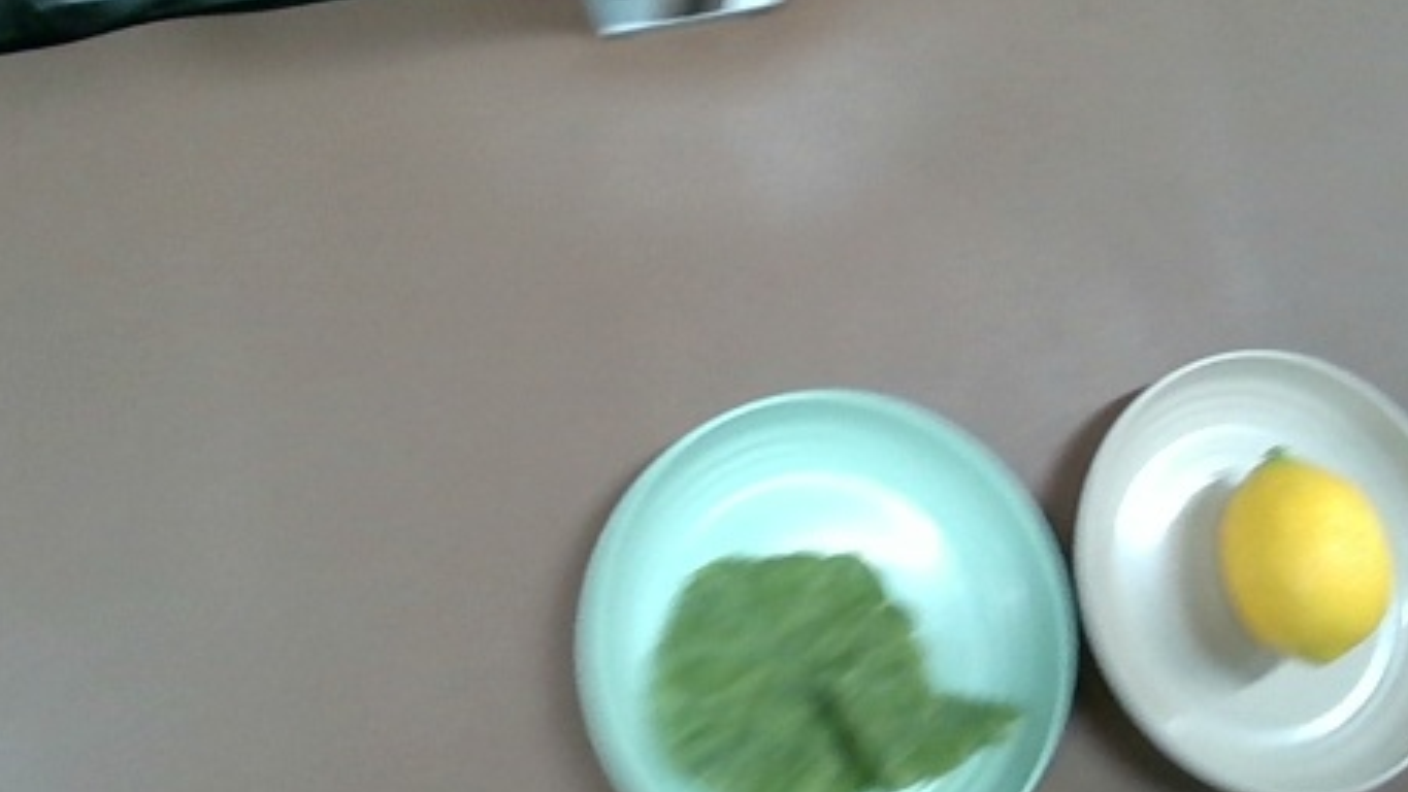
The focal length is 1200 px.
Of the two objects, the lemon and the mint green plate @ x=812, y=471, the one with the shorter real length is the lemon.
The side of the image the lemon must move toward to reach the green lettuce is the left.
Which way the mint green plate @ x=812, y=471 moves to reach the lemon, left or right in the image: right.
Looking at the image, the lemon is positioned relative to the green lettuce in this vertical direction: up.
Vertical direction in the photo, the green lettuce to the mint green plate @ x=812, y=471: up.
